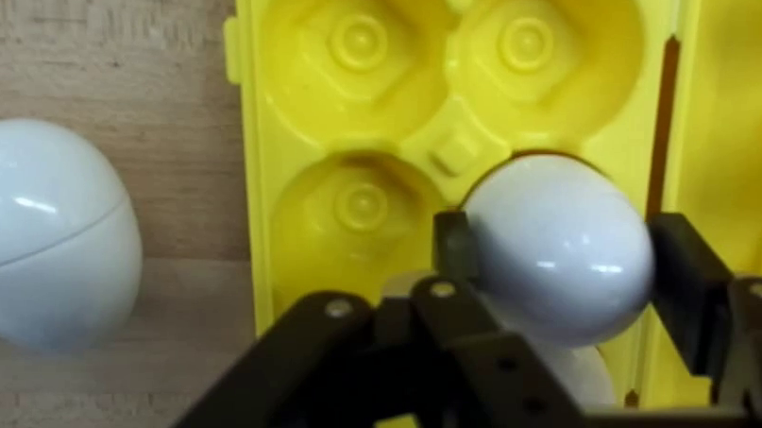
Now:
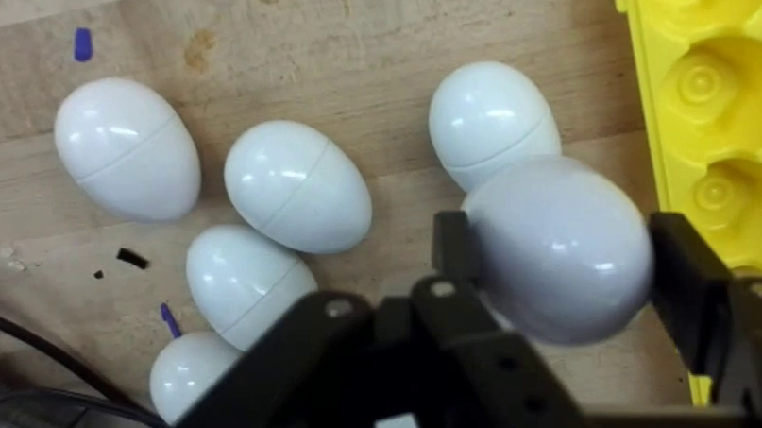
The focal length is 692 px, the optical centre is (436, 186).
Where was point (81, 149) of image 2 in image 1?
out of view
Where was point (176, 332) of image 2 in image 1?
out of view
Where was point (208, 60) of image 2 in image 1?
out of view
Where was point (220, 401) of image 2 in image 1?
on the gripper
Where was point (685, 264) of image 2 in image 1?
on the gripper
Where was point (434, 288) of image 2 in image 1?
on the gripper
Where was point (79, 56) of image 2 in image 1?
out of view
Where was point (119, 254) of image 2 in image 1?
out of view
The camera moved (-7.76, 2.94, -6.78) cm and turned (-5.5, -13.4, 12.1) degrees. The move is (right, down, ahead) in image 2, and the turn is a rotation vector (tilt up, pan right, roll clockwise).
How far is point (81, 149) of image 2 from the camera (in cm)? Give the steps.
Match in image 1: out of view, so can't triangulate
Depth by eye: about 25.7 cm
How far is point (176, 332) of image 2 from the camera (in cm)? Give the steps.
Match in image 1: out of view, so can't triangulate
Depth by eye: about 33.4 cm
